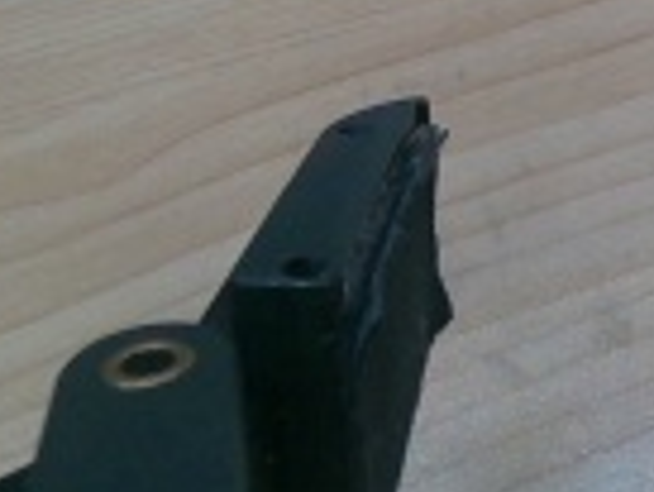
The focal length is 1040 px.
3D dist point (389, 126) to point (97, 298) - 3 inches
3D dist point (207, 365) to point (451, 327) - 3 inches
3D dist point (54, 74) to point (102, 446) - 6 inches
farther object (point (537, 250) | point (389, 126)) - point (537, 250)
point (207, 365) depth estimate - 3 inches
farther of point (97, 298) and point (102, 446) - point (97, 298)
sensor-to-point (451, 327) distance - 6 inches
